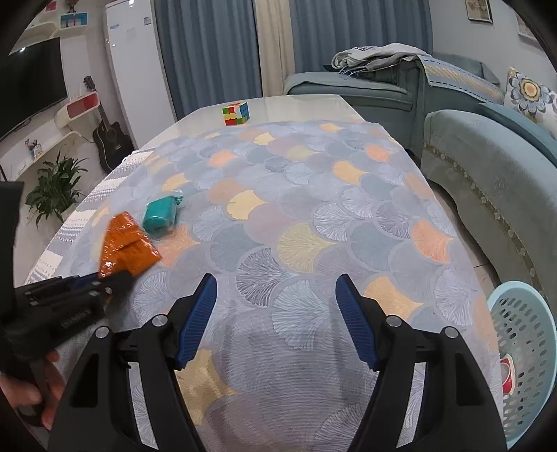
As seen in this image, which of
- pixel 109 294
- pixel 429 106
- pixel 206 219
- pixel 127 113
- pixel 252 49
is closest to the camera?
pixel 109 294

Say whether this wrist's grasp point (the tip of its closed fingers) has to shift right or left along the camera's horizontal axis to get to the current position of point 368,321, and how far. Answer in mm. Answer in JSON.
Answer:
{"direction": "right", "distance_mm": 36}

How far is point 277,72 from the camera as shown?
165.8 cm

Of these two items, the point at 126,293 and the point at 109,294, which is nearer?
the point at 109,294

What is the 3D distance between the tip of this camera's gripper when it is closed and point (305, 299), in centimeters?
3.5

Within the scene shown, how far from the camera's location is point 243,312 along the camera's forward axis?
0.150 metres

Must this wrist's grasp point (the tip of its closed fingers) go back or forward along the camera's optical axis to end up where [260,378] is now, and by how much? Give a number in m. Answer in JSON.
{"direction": "back", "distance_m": 0.018}

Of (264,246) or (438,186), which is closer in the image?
(264,246)

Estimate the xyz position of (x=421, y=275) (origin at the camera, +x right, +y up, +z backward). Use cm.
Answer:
(12.1, -4.2, -14.9)

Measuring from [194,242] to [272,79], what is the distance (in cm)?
205.6

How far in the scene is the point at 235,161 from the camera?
1.095 feet

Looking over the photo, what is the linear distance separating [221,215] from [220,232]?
2.8 cm

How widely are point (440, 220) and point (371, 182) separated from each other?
0.102 metres

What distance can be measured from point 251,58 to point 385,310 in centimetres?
217.4

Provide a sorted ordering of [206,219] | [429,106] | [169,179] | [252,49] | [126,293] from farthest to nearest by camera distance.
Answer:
[252,49]
[429,106]
[169,179]
[206,219]
[126,293]

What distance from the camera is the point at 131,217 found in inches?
7.77

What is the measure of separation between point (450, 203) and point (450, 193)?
2.62 inches

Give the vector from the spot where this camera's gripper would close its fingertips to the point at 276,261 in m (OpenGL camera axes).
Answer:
(-0.003, 0.006, -0.053)

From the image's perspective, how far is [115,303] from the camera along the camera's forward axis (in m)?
0.157

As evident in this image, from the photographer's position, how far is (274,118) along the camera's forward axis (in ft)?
1.749

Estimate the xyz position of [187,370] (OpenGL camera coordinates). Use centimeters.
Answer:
(-6.3, -10.1, -11.5)

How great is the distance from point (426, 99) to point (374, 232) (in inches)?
41.39

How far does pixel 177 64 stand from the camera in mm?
1478

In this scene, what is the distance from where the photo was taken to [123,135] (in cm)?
148.8

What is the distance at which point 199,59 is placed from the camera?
1.508m

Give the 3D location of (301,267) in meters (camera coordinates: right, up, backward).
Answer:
(0.019, -0.034, -0.175)
